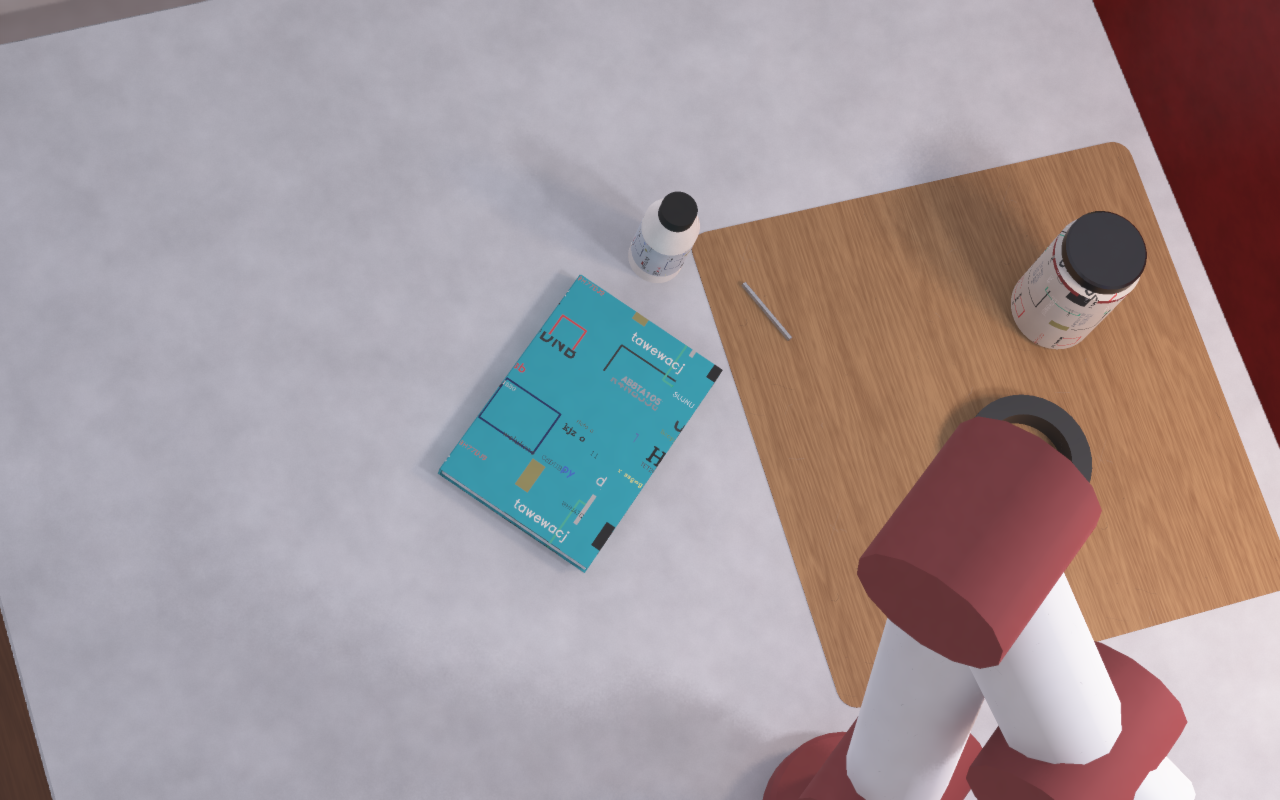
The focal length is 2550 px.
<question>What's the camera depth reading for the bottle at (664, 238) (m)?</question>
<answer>2.0 metres</answer>
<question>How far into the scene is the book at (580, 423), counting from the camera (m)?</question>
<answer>2.1 metres</answer>
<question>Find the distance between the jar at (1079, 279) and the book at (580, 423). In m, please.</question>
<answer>0.4 metres</answer>
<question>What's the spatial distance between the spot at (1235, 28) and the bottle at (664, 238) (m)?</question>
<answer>0.8 metres</answer>
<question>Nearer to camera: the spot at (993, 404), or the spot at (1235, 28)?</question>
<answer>the spot at (993, 404)</answer>
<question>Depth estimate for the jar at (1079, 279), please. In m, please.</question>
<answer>2.0 metres</answer>
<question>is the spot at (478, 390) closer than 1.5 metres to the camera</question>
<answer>no</answer>
